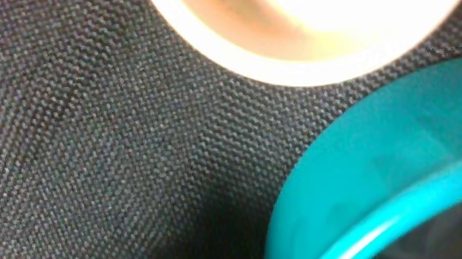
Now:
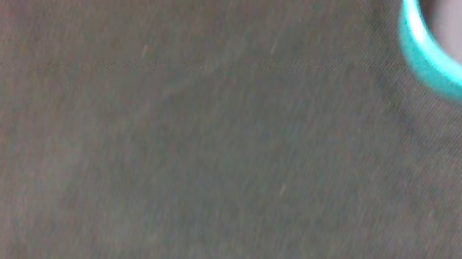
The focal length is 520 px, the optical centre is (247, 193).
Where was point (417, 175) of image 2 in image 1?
out of view
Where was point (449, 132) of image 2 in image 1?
out of view
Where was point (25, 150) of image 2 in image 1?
out of view
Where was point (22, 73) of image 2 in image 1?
out of view
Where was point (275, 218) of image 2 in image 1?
out of view
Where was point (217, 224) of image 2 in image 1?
out of view
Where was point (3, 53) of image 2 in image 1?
out of view
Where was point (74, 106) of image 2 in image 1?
out of view
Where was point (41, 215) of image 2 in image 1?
out of view
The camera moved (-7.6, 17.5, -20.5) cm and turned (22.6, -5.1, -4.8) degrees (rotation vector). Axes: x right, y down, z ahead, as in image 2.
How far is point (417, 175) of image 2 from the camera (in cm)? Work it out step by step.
Same point in image 1: out of view, so can't triangulate
Depth: about 32.9 cm
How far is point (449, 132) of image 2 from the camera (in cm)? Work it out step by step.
Same point in image 1: out of view, so can't triangulate
Depth: about 32.6 cm
